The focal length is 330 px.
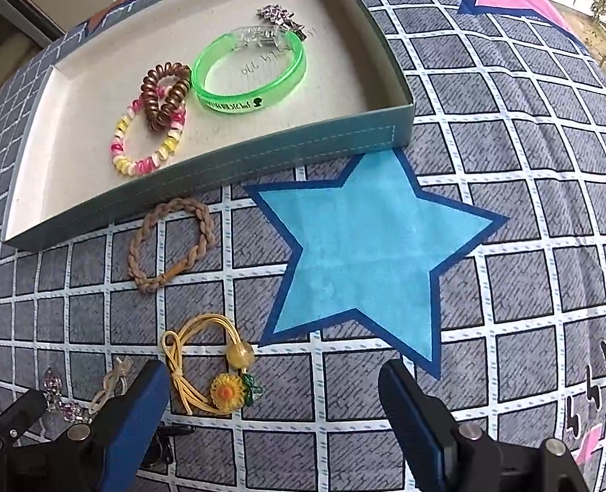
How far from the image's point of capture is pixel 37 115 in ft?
0.726

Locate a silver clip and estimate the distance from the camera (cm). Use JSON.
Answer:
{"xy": [279, 17], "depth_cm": 20.3}

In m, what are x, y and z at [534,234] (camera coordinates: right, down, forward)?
(0.123, -0.009, 0.144)

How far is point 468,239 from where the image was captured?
151 mm

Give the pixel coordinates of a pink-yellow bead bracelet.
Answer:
(148, 143)

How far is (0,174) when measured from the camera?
258 mm

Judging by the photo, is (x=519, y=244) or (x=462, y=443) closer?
(x=462, y=443)

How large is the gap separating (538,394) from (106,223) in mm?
275

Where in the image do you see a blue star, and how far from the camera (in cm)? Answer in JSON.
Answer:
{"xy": [368, 256], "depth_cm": 15.8}

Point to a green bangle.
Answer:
(252,71)

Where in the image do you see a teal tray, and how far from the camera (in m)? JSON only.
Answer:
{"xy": [298, 149], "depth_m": 0.160}

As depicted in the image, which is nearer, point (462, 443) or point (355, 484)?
point (462, 443)

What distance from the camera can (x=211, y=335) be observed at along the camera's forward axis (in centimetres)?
16.2

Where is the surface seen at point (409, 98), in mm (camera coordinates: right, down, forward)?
(51, -71, 140)

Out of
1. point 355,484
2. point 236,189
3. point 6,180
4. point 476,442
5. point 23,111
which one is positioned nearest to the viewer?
point 476,442

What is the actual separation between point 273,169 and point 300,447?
14.4cm

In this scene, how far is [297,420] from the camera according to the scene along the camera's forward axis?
143 mm

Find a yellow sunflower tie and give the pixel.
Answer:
(209, 363)

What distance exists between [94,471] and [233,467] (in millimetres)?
109

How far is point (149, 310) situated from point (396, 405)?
14.3 cm

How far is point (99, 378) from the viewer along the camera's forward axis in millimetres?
167

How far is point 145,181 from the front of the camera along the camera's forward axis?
157 mm

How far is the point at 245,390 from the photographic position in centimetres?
14.3
